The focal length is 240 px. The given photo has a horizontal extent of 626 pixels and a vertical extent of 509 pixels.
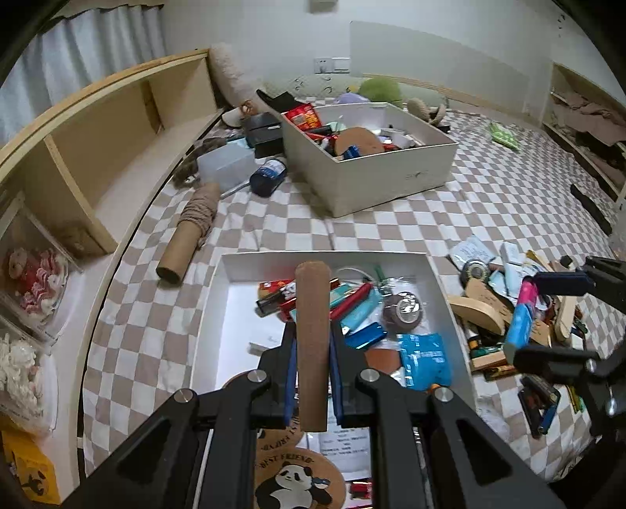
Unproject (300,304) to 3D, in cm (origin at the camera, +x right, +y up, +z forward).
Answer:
(-0.4, -1.5, 10.3)

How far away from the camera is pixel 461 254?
13.45 inches

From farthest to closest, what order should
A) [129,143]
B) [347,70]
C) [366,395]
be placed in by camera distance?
1. [347,70]
2. [129,143]
3. [366,395]

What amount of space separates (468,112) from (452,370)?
4.020ft

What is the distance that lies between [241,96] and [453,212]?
79.8 cm

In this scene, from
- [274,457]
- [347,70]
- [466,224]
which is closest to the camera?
[274,457]

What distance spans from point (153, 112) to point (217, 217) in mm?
741

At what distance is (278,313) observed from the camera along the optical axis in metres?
0.288

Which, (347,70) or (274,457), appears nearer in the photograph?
(274,457)

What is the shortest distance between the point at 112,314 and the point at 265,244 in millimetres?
276

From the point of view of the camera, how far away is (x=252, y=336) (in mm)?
269

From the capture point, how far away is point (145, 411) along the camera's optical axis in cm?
19.7

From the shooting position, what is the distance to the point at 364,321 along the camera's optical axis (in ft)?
0.923

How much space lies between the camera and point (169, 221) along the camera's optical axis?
15.65 inches

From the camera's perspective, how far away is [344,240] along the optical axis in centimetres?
38.0

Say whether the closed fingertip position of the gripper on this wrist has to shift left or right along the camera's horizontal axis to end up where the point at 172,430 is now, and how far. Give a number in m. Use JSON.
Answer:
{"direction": "left", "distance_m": 0.040}

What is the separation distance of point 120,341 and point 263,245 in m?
0.265

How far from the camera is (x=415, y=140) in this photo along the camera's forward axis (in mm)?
490

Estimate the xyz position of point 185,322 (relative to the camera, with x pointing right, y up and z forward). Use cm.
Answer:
(-16.0, -6.8, 27.3)

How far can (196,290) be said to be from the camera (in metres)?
0.304

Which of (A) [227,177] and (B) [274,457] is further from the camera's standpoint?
(A) [227,177]

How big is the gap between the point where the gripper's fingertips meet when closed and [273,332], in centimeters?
15.3

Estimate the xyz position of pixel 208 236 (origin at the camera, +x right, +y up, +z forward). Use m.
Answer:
(-0.168, 0.054, 0.369)

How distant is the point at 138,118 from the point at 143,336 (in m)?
0.812

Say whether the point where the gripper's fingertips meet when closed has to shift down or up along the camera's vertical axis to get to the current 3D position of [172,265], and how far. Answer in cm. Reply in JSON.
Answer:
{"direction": "up", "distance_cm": 3.9}

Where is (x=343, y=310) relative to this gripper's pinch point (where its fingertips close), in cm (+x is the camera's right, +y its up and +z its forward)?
(3.7, -1.2, 13.5)

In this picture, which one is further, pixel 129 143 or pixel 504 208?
pixel 129 143
